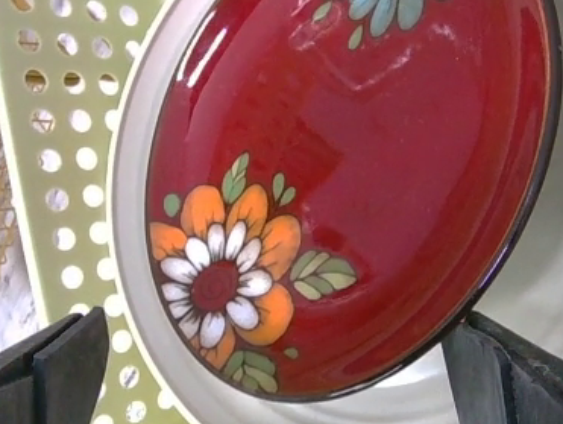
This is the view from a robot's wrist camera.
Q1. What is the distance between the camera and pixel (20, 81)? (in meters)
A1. 0.220

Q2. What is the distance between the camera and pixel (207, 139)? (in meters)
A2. 0.211

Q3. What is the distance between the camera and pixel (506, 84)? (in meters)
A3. 0.137

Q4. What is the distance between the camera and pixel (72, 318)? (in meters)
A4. 0.137

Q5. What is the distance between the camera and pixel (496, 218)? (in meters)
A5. 0.134

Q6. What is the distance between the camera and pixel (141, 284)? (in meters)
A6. 0.233

